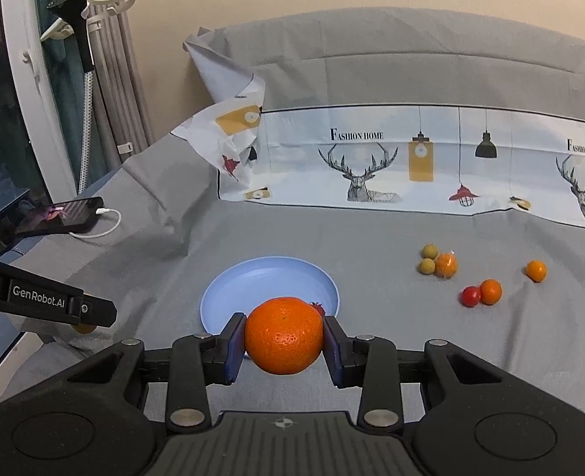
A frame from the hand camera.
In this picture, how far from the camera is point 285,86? 29.2 inches
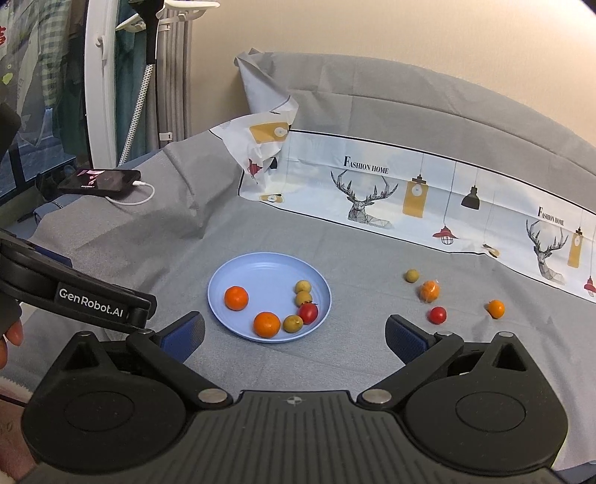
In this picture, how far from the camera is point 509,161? 22.8 inches
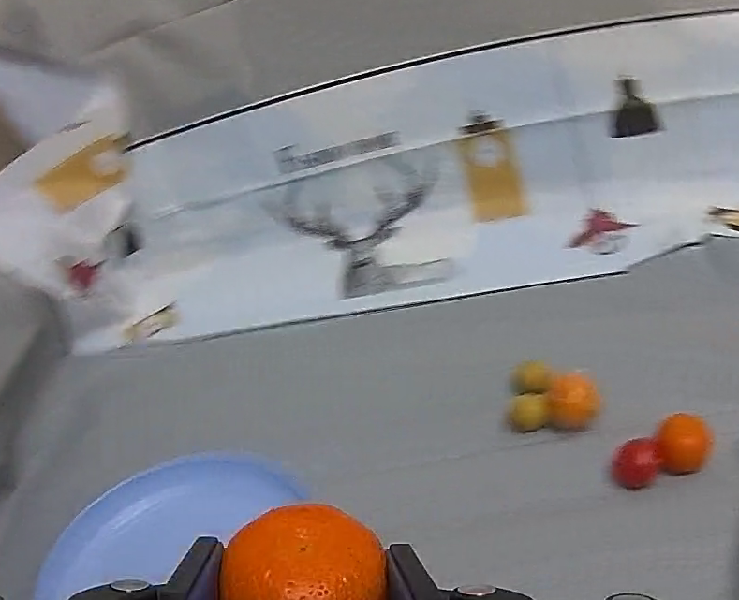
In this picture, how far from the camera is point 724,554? 13.6 inches
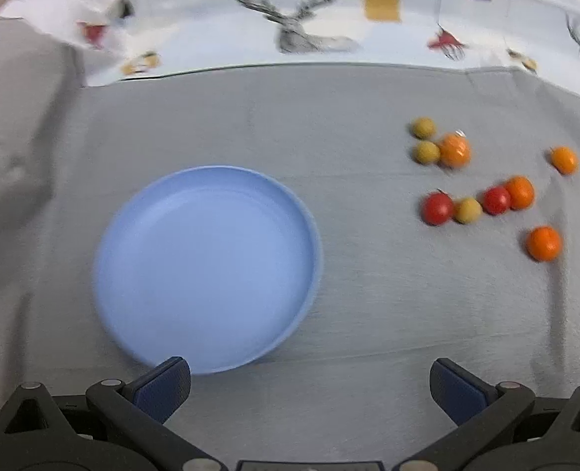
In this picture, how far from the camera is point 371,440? 9.6 inches
